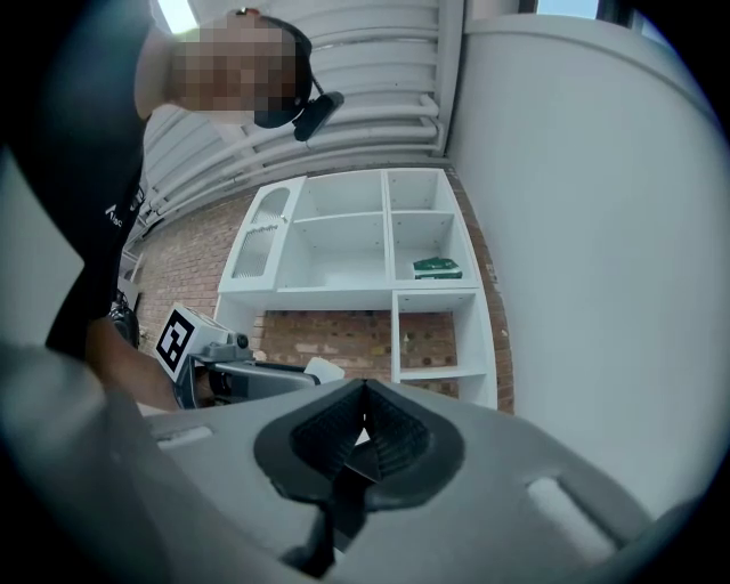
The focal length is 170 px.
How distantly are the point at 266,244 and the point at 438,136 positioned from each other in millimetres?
1519

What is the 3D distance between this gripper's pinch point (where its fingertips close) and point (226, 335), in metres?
0.191

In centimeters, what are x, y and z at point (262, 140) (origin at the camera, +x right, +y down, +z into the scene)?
(-89.9, -128.7, 109.3)

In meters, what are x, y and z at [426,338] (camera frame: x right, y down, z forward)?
(0.284, 0.237, 0.772)

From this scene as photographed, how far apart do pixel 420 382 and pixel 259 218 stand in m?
1.115

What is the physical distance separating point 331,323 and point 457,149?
169.6cm

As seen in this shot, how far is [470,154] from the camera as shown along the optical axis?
0.964m

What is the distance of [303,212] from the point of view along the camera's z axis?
0.820 metres

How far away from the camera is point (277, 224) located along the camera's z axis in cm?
69.6

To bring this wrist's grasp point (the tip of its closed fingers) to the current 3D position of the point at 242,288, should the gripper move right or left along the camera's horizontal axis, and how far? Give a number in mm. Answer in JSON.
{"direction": "left", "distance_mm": 477}

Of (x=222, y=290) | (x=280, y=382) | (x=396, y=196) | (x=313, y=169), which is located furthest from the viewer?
(x=313, y=169)

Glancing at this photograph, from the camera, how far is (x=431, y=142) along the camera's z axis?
1.187 m

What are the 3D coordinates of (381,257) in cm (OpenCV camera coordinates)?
(7.9, -15.8, 86.6)

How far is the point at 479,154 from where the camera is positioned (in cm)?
84.9

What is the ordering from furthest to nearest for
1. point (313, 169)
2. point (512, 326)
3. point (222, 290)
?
point (313, 169), point (512, 326), point (222, 290)

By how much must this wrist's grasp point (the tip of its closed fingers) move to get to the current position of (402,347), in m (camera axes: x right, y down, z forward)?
(0.175, 0.223, 0.663)

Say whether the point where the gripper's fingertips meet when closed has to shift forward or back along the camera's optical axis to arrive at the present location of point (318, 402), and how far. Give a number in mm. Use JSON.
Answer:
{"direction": "back", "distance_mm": 35}

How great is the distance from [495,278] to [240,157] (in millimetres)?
2470

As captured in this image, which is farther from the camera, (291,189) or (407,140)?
(407,140)

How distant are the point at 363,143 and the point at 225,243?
1485 millimetres

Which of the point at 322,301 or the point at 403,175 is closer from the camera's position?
the point at 322,301

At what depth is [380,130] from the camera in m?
1.071

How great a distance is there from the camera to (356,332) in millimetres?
818

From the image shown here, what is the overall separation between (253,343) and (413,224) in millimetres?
1032

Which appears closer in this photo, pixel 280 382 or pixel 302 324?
pixel 280 382

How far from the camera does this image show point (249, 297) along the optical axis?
636 millimetres

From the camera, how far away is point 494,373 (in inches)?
16.01
